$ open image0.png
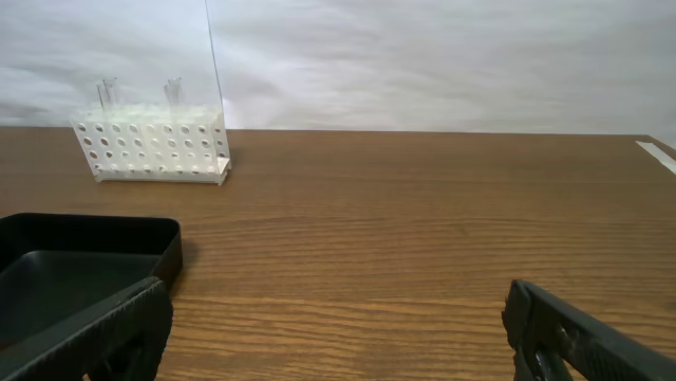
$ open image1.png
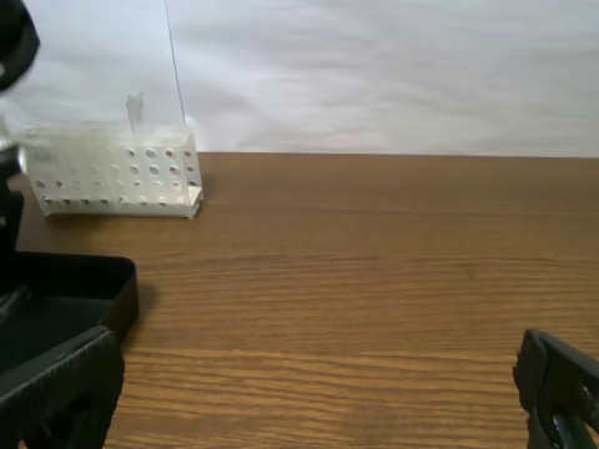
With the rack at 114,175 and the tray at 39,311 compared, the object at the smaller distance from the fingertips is the tray.
